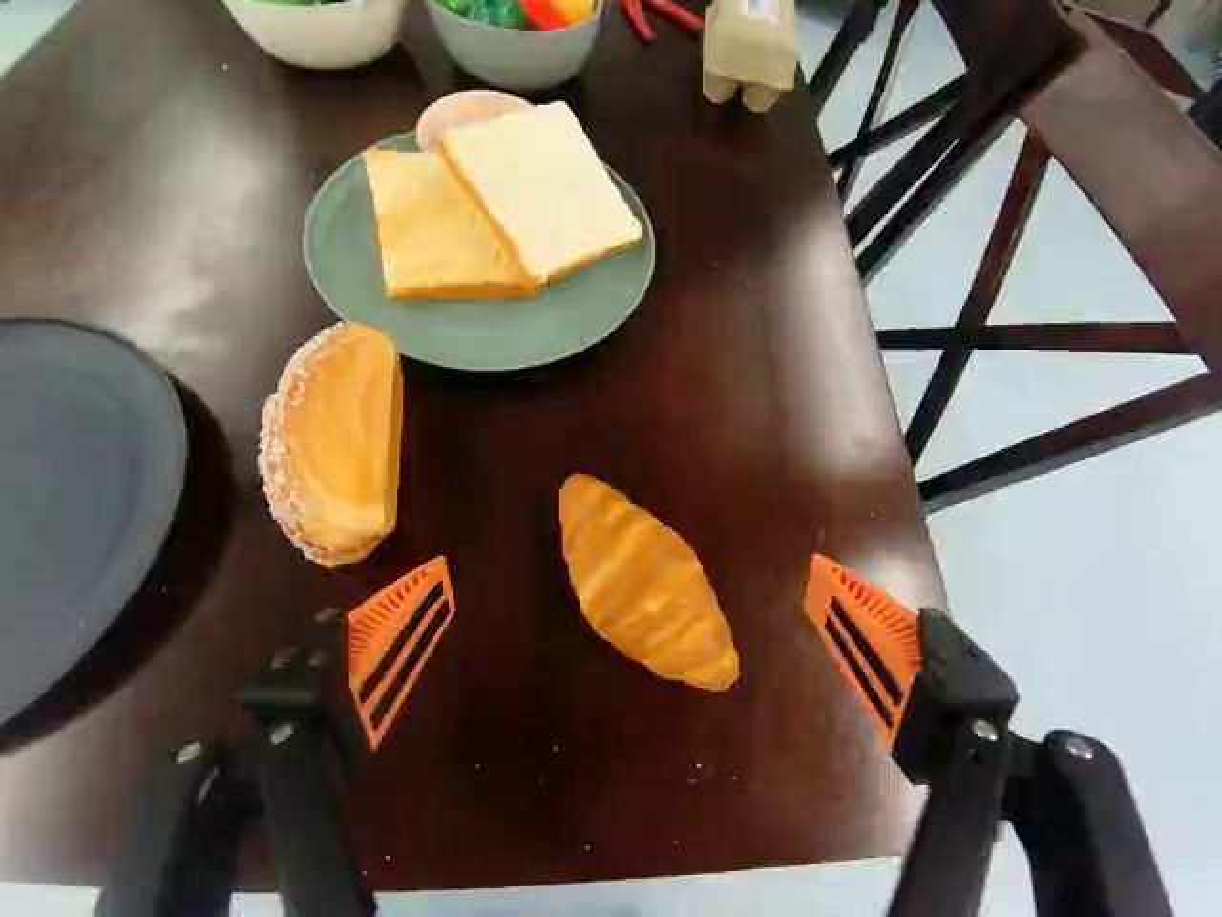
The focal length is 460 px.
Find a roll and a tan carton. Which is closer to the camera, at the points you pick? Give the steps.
Roll: pixel (335, 442), depth ≈ 22.7 cm
Tan carton: pixel (749, 44), depth ≈ 42.5 cm
Compare the depths: 22.7 < 42.5
Closer: roll
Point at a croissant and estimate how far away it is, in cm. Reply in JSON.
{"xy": [646, 585], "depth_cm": 23.3}
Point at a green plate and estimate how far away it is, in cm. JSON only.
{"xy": [457, 339], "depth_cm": 32.0}
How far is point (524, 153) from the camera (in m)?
0.316
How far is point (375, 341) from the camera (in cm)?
26.0
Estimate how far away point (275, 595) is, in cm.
24.6
